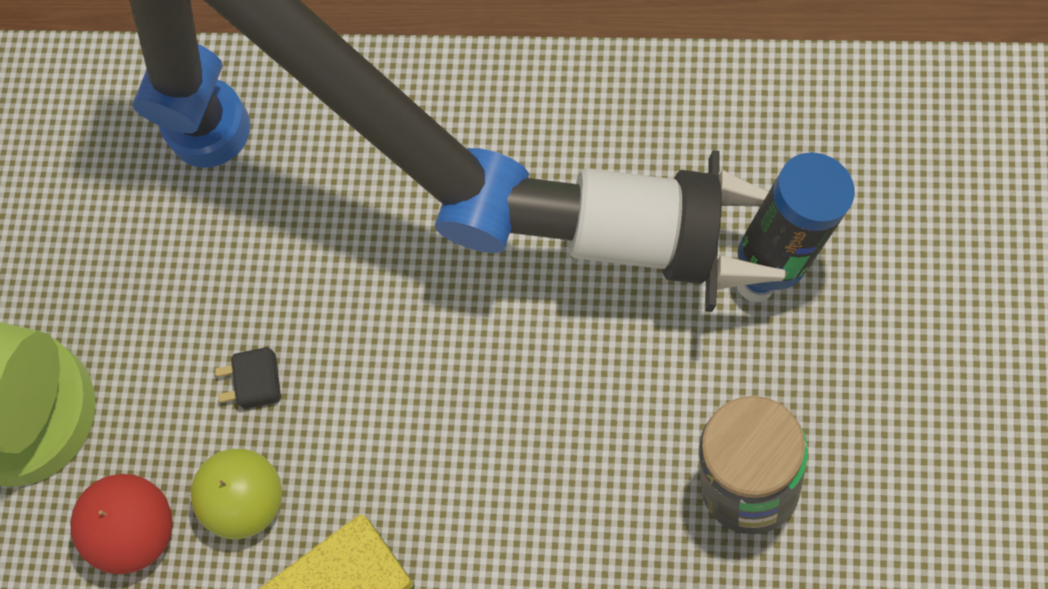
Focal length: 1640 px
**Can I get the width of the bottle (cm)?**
5.3 centimetres

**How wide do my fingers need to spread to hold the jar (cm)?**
7.3 centimetres

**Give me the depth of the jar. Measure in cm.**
112.8 centimetres

